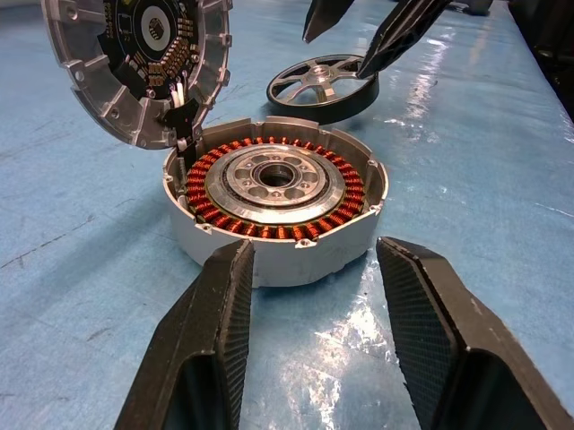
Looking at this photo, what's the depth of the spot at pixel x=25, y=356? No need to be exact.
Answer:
about 0.11 metres
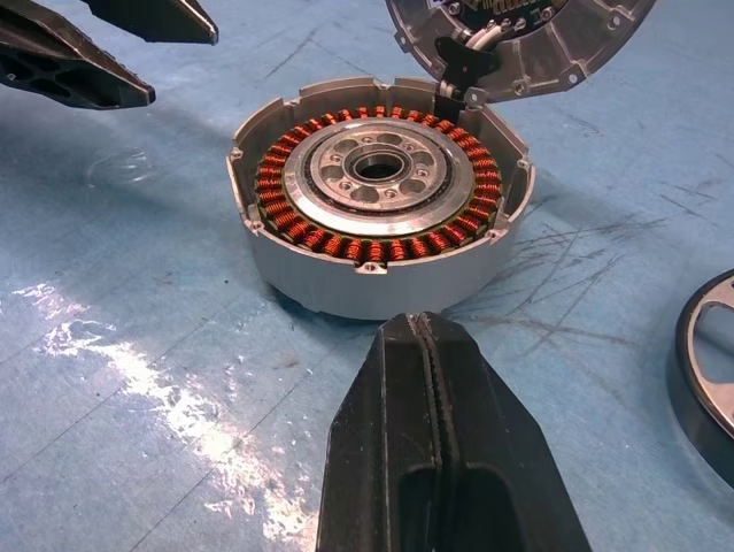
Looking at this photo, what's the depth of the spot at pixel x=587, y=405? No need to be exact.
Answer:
about 0.13 metres
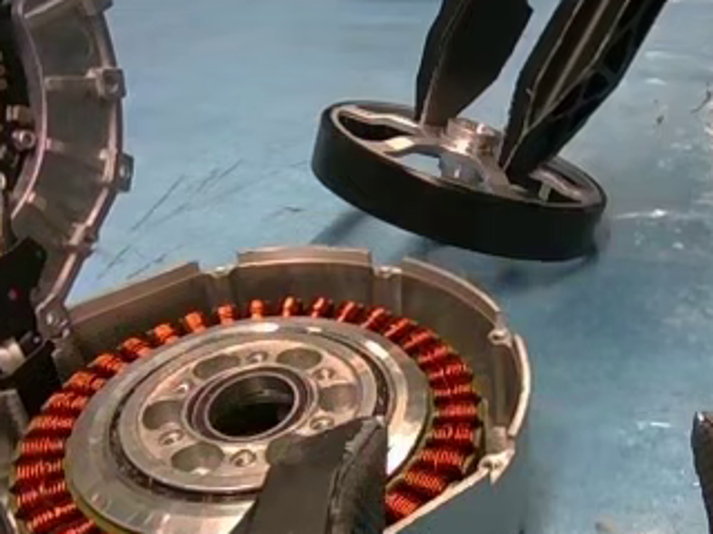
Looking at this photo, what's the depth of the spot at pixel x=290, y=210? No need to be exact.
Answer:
about 0.30 metres
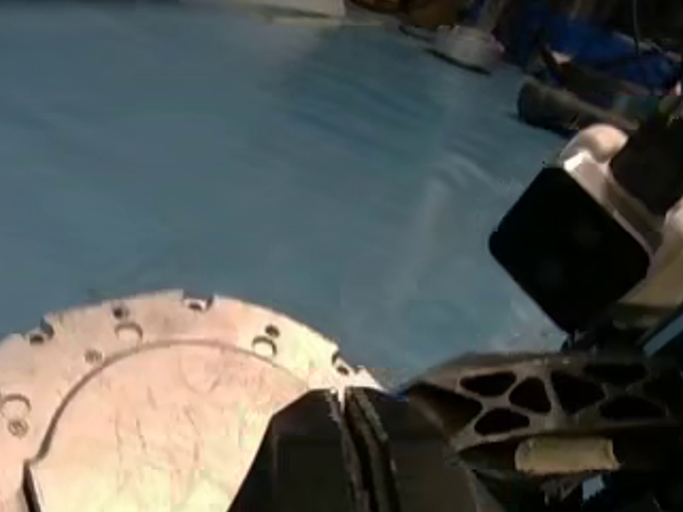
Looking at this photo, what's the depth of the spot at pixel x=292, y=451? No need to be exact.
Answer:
about 0.08 metres
